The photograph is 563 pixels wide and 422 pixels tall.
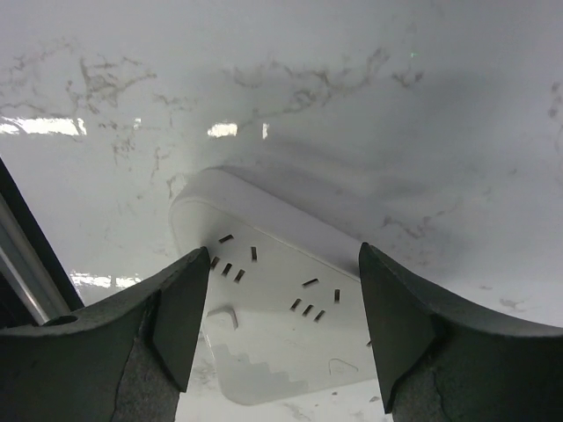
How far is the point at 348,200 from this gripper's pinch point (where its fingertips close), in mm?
45

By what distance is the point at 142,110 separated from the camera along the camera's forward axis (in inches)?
5.92

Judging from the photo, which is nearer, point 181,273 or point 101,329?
point 101,329

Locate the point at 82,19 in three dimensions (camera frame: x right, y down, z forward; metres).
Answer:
(-0.078, -0.074, 0.131)

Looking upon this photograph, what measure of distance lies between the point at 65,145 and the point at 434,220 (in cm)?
18.4

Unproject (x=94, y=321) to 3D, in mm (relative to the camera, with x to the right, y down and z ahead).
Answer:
(-41, 23, 72)

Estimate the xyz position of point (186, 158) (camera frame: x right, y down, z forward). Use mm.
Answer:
(-47, -25, 163)

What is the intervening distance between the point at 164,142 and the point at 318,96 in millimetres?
74

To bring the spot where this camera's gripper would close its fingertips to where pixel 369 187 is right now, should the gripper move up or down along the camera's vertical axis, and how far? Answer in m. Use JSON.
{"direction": "up", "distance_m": 0.030}

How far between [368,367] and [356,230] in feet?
0.23

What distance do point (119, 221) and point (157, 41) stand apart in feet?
0.33

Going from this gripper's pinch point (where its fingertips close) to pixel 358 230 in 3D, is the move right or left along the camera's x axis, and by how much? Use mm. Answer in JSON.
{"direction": "right", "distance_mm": 39}

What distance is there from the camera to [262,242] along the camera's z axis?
14.4cm

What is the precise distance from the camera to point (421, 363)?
0.269 ft

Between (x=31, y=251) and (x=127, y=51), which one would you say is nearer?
(x=127, y=51)

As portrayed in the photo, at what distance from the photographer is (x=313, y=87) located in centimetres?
13.8

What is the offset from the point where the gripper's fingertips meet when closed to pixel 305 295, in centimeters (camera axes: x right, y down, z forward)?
(1.0, 1.9, 0.5)

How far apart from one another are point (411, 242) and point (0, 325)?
27.2 cm

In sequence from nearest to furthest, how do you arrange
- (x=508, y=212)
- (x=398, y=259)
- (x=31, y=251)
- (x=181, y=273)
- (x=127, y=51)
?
(x=181, y=273) → (x=127, y=51) → (x=508, y=212) → (x=398, y=259) → (x=31, y=251)

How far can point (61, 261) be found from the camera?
0.22 meters

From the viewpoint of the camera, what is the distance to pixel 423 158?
6.01 inches

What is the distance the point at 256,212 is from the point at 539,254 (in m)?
0.15

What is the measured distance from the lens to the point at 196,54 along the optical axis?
0.13 m

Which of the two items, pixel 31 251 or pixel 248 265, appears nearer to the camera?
pixel 248 265

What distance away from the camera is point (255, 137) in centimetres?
15.4

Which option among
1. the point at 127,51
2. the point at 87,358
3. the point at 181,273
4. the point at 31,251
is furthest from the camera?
the point at 31,251

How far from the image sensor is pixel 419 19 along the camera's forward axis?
0.12m
